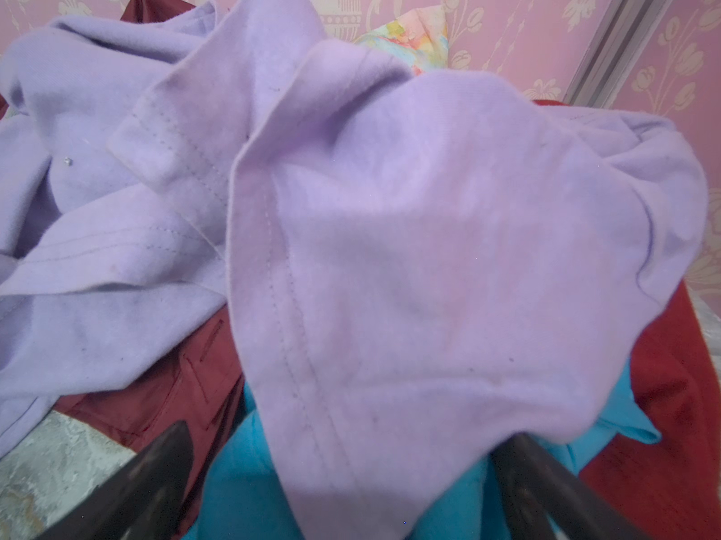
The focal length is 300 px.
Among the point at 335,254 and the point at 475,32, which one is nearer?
the point at 335,254

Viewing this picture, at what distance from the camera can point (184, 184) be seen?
97 millimetres

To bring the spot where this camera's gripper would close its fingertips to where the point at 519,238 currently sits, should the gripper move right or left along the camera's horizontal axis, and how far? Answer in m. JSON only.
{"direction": "right", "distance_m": 0.062}

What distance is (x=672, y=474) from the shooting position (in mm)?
149

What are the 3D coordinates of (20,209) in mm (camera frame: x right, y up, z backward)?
(-183, 30, -148)

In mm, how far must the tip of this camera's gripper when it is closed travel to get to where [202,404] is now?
62

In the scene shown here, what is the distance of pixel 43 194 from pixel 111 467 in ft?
0.462

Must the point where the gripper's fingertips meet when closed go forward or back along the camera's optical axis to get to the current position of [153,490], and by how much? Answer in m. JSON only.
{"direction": "back", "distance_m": 0.022}

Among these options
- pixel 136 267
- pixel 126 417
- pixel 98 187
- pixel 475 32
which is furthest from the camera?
pixel 475 32

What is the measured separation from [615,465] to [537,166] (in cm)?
14.1

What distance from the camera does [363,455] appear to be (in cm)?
8.3

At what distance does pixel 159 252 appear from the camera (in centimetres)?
10.6

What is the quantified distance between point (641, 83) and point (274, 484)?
1.605 ft

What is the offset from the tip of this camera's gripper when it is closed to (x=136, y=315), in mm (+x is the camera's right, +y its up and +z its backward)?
(-93, 29, -36)

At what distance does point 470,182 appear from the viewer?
9.8cm

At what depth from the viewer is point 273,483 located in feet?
0.293

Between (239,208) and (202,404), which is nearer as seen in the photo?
(239,208)

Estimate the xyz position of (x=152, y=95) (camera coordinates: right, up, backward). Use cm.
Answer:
(-6.2, 4.9, -8.5)

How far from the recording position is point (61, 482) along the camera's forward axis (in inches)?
5.50

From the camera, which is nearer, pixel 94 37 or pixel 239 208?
pixel 239 208

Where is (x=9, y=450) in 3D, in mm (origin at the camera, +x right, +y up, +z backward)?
(-182, -88, -145)

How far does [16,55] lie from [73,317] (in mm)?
110

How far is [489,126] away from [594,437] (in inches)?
5.32

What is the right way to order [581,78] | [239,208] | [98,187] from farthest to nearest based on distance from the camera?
[581,78] > [98,187] > [239,208]

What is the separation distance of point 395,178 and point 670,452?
0.178m

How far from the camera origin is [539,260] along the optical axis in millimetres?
111

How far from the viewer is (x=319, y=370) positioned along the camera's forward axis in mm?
84
